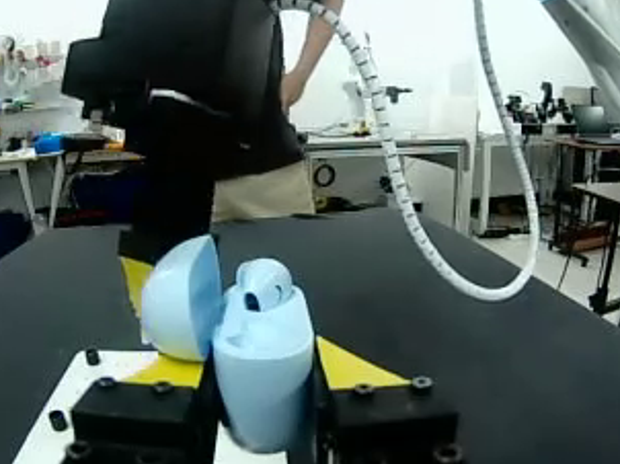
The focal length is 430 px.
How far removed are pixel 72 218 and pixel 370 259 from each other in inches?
98.33

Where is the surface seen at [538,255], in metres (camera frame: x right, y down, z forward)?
(1.488, 0.189, 2.543)

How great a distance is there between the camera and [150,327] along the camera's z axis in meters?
0.094

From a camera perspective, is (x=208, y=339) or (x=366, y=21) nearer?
(x=208, y=339)

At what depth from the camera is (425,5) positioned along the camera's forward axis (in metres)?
2.851

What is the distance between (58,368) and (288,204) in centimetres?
64.3

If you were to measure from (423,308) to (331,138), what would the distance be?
207.4 cm

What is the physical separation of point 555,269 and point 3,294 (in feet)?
8.726

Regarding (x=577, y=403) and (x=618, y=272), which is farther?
(x=618, y=272)

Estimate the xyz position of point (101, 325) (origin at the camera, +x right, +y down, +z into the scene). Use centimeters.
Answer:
(-19.7, 9.5, 37.6)

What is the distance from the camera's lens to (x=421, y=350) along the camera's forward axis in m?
0.343

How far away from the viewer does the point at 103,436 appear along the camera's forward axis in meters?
0.064

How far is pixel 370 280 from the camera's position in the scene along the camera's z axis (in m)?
0.487

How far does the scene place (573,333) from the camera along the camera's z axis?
33.5 centimetres

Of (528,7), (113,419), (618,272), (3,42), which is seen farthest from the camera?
(528,7)

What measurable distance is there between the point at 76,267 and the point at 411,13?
10.020 ft

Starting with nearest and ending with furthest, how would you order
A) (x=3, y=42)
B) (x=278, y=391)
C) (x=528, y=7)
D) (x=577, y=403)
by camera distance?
(x=278, y=391) < (x=577, y=403) < (x=3, y=42) < (x=528, y=7)

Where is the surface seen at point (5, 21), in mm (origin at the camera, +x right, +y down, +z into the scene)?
(-2372, -1592, 2467)

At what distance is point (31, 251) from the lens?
0.574m

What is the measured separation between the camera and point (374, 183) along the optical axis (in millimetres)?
3102

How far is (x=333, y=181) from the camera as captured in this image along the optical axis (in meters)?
2.873

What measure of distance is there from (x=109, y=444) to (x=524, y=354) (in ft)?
1.105

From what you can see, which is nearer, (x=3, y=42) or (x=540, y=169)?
(x=3, y=42)
